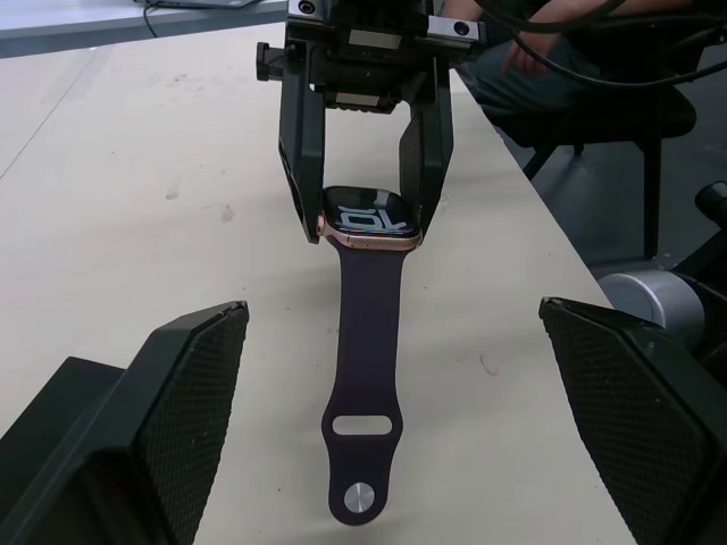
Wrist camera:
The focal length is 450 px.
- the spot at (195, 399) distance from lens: 2.8 inches
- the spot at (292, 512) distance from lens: 6.5 inches
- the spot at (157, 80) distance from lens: 19.5 inches
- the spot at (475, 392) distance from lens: 7.8 inches
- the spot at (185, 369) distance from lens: 2.7 inches
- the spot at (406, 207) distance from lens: 6.7 inches
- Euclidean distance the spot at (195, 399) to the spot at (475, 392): 6.0 inches
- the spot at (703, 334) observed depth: 13.4 inches
